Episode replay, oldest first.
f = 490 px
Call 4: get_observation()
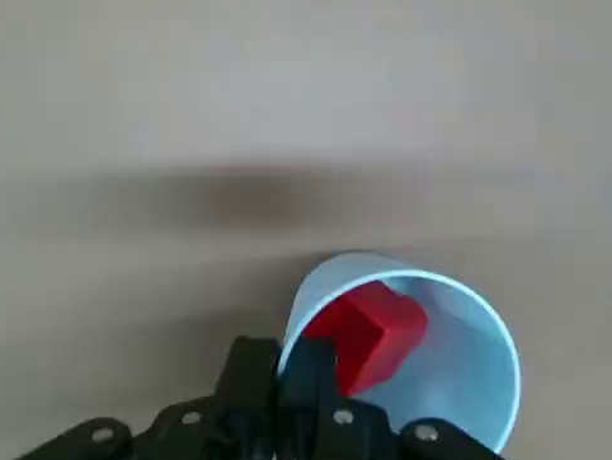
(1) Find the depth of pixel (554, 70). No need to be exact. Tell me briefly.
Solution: That's 9 inches.
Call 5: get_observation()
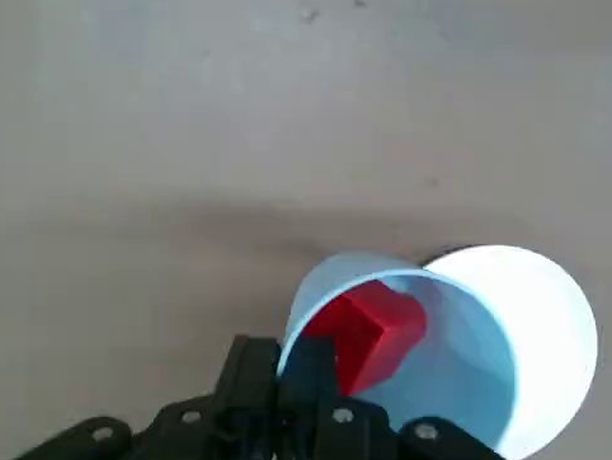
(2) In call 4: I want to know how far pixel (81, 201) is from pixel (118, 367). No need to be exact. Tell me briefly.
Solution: Roughly 3 inches.
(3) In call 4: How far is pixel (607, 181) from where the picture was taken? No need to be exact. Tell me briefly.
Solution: Depth: 9 inches.
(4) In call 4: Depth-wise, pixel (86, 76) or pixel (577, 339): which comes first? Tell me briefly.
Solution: Pixel (86, 76) is nearer the lens.
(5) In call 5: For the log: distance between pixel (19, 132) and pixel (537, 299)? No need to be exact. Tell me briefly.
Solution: Roughly 15 inches.
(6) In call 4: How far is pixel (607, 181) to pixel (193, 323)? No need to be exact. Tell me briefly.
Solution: ~8 inches
